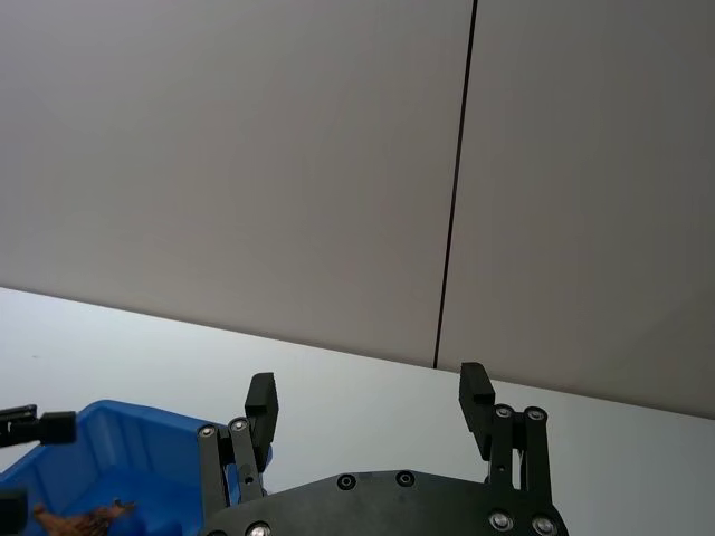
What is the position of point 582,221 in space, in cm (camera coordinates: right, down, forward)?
(23.8, -4.9, 45.8)

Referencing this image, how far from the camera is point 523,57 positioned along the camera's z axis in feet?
1.388

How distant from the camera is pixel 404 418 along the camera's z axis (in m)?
0.490

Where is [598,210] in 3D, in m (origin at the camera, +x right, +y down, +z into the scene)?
(0.250, -0.059, 0.450)

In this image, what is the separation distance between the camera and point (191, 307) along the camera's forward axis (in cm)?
68.0

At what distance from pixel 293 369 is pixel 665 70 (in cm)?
50.5

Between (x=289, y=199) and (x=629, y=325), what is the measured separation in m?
0.421

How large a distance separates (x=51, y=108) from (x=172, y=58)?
0.732ft

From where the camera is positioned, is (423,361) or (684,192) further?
(423,361)

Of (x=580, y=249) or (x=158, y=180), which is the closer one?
(x=580, y=249)

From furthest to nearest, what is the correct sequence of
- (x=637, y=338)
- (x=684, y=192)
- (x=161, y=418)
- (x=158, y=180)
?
1. (x=158, y=180)
2. (x=637, y=338)
3. (x=684, y=192)
4. (x=161, y=418)

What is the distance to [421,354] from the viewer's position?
1.899 ft

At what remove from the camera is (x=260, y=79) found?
513 millimetres

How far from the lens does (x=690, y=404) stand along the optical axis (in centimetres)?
49.2

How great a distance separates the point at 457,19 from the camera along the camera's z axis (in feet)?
1.409

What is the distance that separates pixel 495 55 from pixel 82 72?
527 mm

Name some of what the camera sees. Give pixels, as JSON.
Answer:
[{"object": "brown doll", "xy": [78, 520]}]

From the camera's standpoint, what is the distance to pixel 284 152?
537 millimetres
